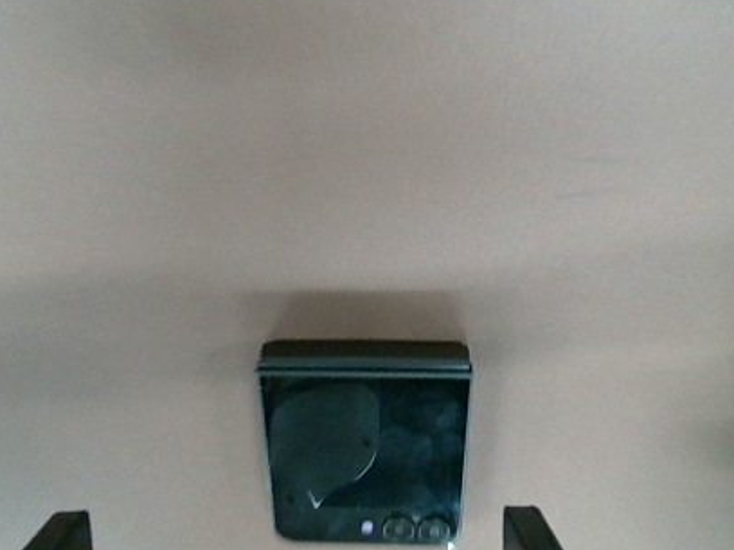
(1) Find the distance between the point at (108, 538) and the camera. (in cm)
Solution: 28.8 cm.
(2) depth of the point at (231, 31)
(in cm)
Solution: 19.3 cm.
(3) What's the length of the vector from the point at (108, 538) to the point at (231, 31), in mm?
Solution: 214 mm.
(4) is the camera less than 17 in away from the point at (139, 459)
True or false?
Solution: True.
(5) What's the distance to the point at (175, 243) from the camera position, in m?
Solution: 0.225 m.
